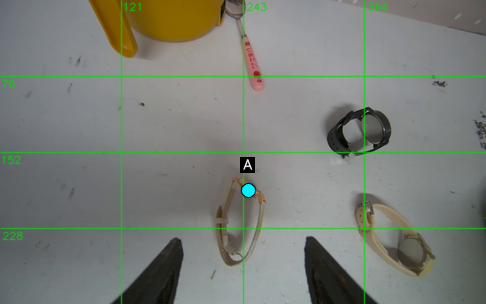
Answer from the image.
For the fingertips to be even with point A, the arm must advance 0.067 meters.
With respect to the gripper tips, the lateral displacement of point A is 0.007 meters to the right.
